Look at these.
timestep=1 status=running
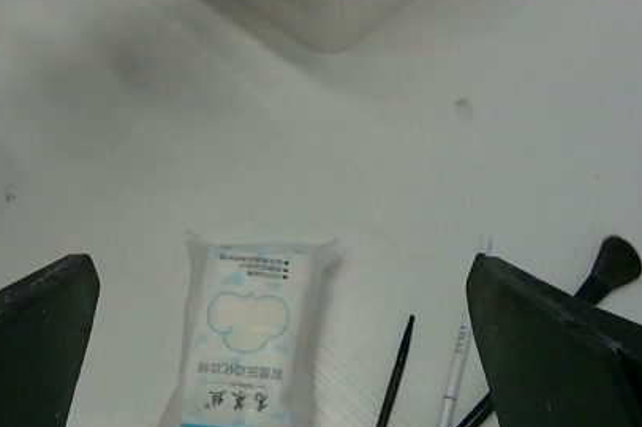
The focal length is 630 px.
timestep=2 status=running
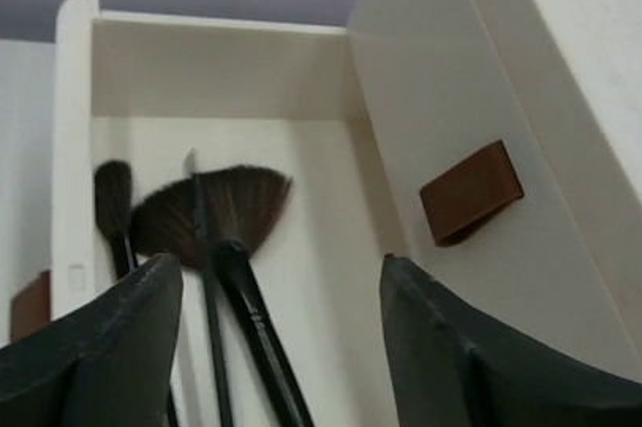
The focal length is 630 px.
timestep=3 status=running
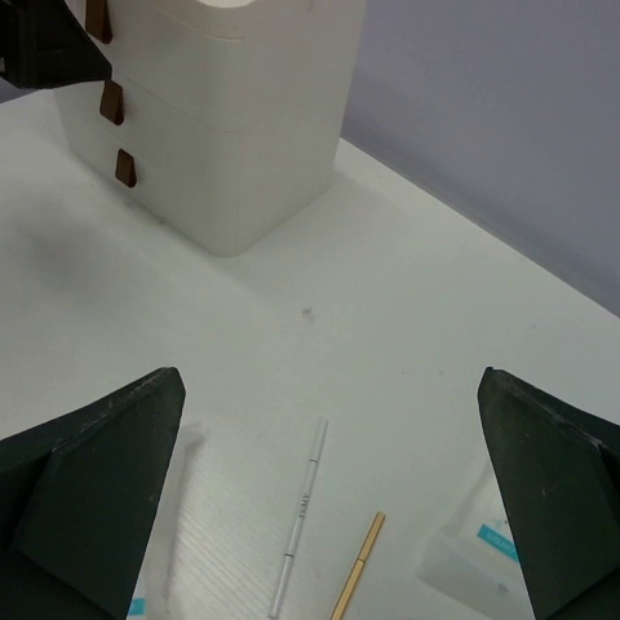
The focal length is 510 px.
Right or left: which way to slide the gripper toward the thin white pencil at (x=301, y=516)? In this image, the thin white pencil at (x=301, y=516) sits on the gripper's left.
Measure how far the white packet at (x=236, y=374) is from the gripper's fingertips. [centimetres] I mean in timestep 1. The straight-line distance between the gripper tips and the white packet at (x=236, y=374) is 21.7 cm.
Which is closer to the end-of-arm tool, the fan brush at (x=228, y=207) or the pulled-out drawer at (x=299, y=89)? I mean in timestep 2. Checking the fan brush at (x=228, y=207) against the pulled-out drawer at (x=299, y=89), the one nearer my gripper is the fan brush.
